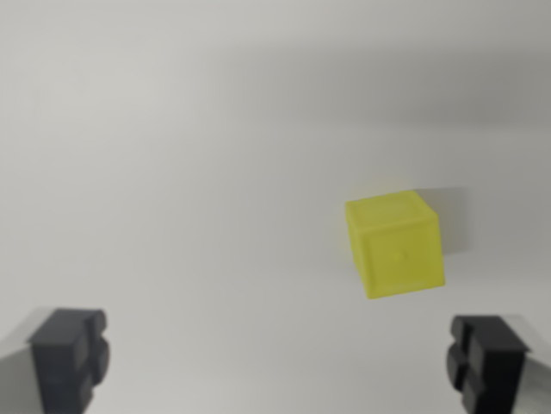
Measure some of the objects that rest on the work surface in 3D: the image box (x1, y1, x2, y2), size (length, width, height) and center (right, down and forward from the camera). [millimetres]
- yellow cube: [346, 191, 445, 298], [58, 58, 53], [84, 25, 318] mm

